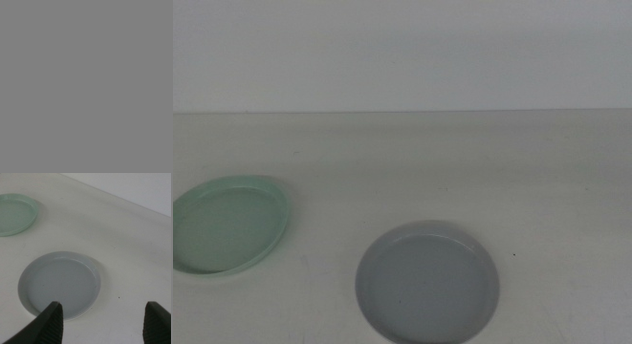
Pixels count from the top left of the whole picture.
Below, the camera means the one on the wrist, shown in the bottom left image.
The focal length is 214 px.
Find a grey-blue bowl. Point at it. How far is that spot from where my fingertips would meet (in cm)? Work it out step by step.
Where the fingertips would meet: pixel (105, 315), depth ≈ 11.9 cm
Grey-blue bowl: pixel (59, 283), depth ≈ 50.5 cm
Ahead = object depth - fingertip depth = 50.5 - 11.9 = 38.6 cm
Right of the fingertips ≈ -8.7 cm
Down from the fingertips ≈ 2.7 cm
Distance = sqrt(ahead^2 + right^2 + down^2) = sqrt(38.6^2 + (-8.7)^2 + 2.7^2) = 39.7 cm
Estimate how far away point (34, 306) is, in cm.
46.5
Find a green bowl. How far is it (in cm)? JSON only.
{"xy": [5, 213], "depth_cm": 67.5}
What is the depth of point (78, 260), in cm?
54.3
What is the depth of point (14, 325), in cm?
45.0
